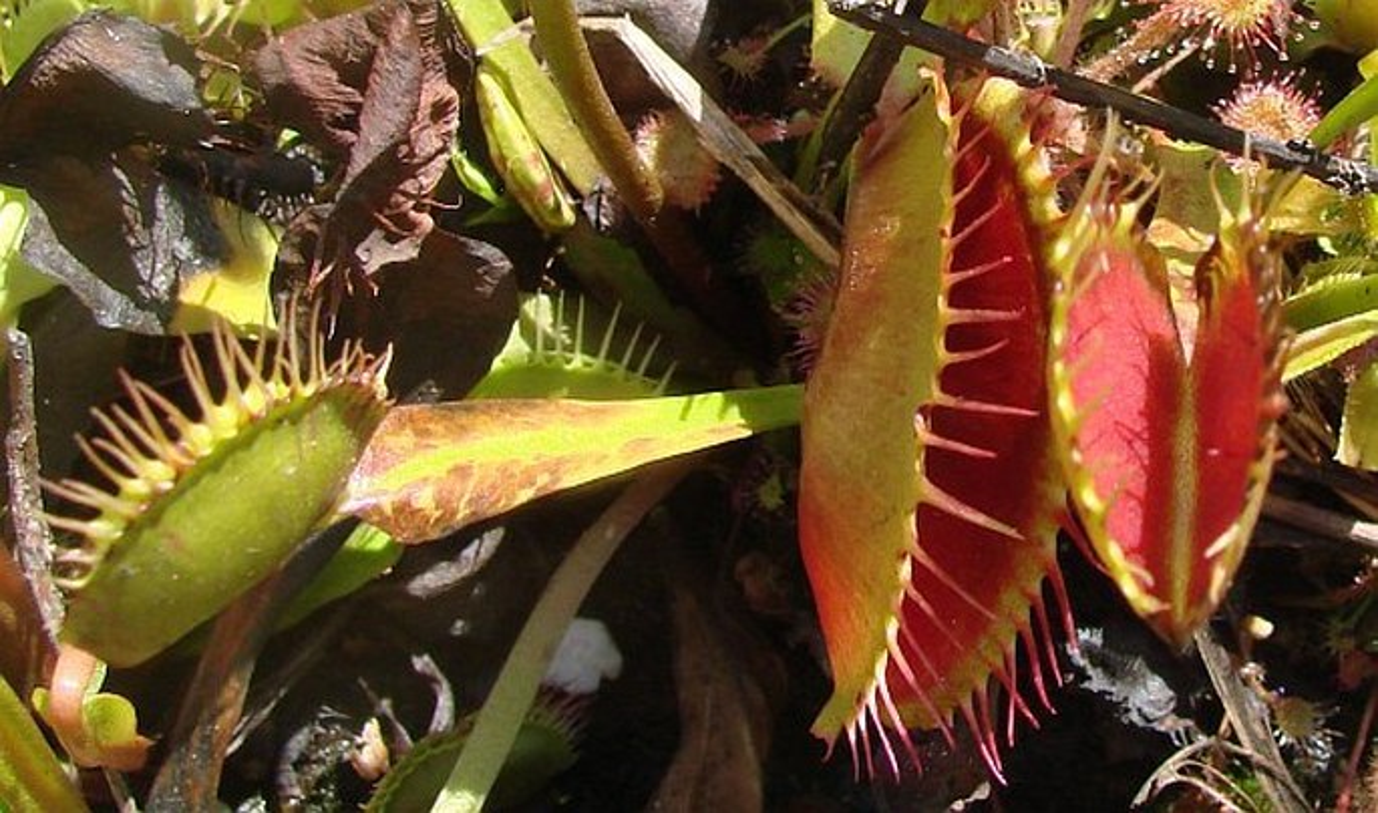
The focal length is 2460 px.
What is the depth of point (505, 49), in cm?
12.5
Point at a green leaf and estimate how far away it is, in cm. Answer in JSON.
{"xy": [536, 451], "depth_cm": 11.5}
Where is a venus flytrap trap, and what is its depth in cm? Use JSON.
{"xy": [932, 433], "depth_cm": 10.8}
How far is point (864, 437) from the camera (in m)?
0.107
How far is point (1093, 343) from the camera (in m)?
0.101
